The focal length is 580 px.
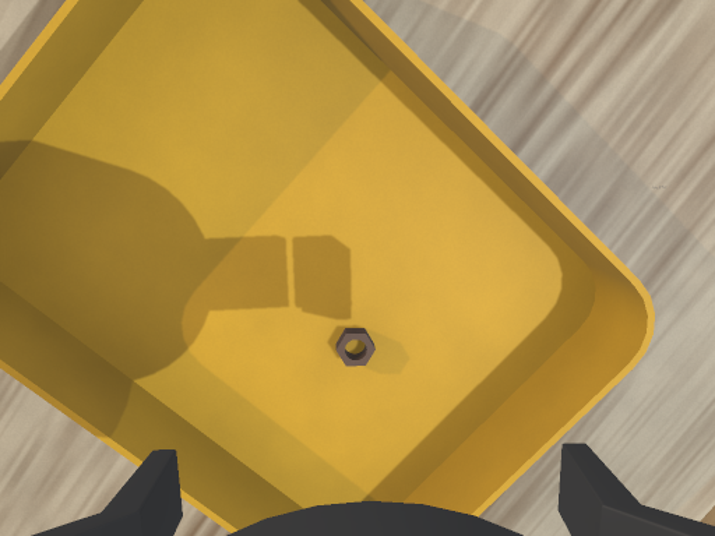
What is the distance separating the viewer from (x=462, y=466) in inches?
8.77

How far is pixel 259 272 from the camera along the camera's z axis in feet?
0.698

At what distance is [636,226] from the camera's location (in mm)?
221

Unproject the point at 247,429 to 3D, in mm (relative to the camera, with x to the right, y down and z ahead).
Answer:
(-43, 64, 227)

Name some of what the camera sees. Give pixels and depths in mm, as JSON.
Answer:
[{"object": "nut", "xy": [355, 358], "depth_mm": 218}, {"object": "tray", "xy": [281, 236], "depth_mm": 210}]

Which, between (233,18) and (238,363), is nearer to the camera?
(233,18)

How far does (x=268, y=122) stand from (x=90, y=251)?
0.080 metres

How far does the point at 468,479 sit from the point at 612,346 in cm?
7.1

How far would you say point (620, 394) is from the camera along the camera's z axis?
237 millimetres

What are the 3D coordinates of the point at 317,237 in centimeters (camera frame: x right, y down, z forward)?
(-1.5, -1.1, 21.1)

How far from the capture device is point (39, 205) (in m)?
0.202

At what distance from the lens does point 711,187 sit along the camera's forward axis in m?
0.219

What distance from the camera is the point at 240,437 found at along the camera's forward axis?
0.228 meters

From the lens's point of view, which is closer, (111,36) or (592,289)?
(111,36)

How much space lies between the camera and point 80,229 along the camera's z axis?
20.5 centimetres

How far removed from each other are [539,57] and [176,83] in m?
0.127

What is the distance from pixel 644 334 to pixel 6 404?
0.234m

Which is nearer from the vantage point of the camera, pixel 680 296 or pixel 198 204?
pixel 198 204
